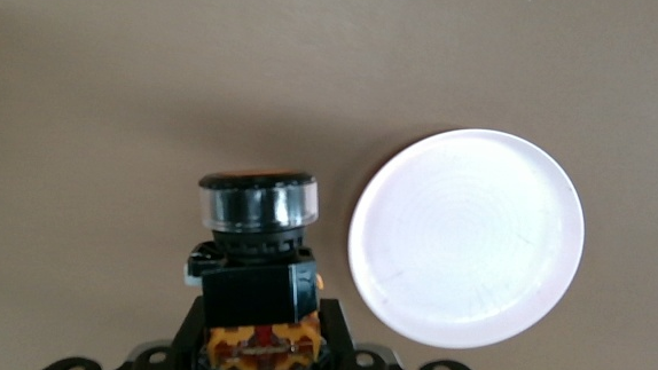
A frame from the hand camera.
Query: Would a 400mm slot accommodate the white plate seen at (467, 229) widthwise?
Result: Yep.
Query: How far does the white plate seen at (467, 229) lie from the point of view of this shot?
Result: 36.4cm.
